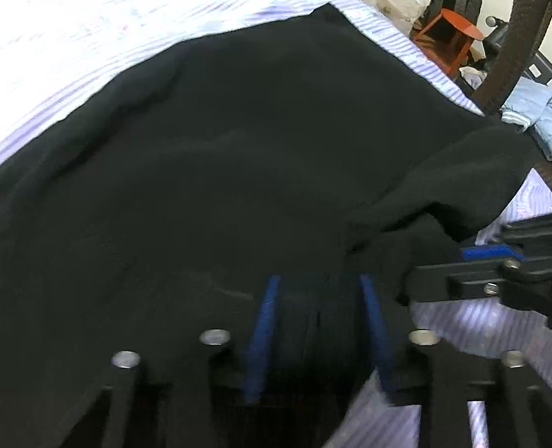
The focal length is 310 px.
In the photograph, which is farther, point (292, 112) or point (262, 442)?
point (292, 112)

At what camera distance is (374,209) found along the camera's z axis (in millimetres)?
163

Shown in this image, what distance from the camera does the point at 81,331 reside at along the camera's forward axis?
116 millimetres

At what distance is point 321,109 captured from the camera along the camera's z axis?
19.3 cm

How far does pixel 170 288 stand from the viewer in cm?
13.6

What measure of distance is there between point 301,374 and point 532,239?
0.135 metres

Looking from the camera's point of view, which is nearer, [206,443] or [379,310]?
[206,443]

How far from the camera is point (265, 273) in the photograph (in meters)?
0.147

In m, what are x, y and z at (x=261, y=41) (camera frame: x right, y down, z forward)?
(-0.015, -0.138, 0.205)

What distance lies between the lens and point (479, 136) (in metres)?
0.180

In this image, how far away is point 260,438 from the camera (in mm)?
107

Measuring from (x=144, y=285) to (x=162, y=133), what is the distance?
86 mm

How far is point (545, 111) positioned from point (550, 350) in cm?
63.2

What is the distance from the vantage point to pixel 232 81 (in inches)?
7.34

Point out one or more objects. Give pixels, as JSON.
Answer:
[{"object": "striped bed", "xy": [76, 16]}]

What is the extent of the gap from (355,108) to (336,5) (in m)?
0.211

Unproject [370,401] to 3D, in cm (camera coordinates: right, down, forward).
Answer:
(4.4, 9.0, 13.0)

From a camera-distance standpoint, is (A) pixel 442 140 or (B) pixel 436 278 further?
(A) pixel 442 140
